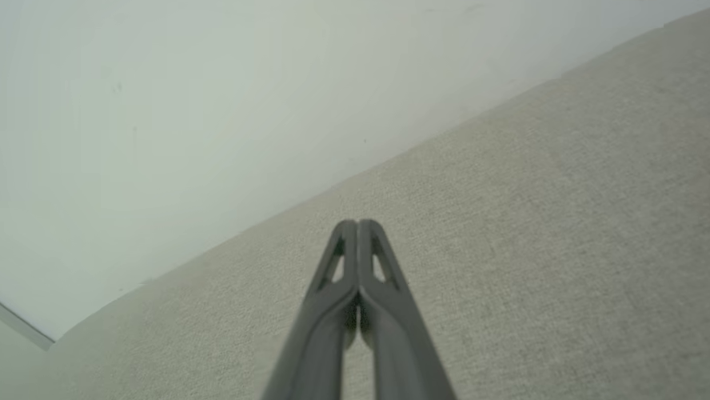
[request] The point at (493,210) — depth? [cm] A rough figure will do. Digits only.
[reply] 28
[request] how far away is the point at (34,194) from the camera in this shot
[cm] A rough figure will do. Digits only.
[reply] 77
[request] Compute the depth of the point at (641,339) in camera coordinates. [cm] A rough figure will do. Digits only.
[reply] 17
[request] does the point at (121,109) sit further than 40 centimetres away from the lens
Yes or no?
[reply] Yes
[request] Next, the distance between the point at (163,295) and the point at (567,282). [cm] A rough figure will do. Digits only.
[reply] 47
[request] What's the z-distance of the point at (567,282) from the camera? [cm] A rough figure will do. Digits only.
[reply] 21
